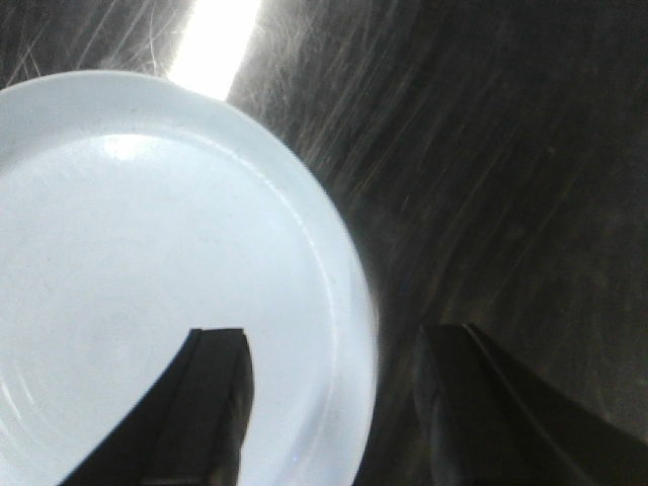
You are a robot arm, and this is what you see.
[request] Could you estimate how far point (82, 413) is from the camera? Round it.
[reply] 18 cm
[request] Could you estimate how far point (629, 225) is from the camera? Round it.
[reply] 17 cm
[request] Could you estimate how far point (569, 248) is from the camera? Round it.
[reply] 17 cm
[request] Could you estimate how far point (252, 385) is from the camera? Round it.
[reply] 11 cm
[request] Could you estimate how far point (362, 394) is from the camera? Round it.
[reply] 17 cm
